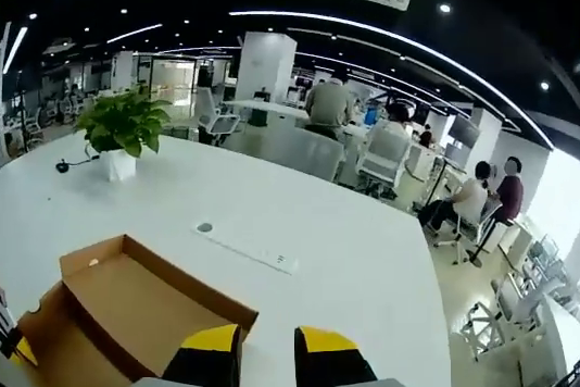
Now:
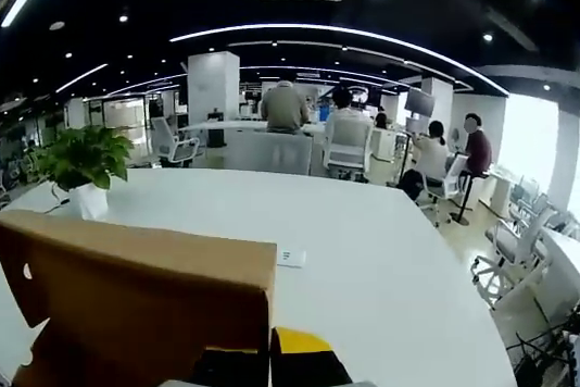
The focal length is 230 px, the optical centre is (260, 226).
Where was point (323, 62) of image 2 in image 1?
[379, 66]
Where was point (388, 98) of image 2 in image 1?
[437, 117]
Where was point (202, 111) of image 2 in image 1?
[250, 87]
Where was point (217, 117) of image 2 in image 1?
[264, 97]
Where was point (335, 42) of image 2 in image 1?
[393, 50]
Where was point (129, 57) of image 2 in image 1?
[186, 21]
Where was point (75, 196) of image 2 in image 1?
[106, 157]
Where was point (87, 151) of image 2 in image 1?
[124, 120]
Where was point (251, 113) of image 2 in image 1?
[298, 100]
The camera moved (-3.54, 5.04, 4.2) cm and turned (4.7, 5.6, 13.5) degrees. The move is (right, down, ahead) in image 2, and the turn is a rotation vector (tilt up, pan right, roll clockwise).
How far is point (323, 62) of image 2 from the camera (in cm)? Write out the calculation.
In image 1: (379, 66)
Lens distortion: too large to triangulate
Depth by eye ~ 487.6 cm
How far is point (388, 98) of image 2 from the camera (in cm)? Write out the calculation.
In image 1: (437, 117)
Lens distortion: too large to triangulate
Depth by eye ~ 479.8 cm
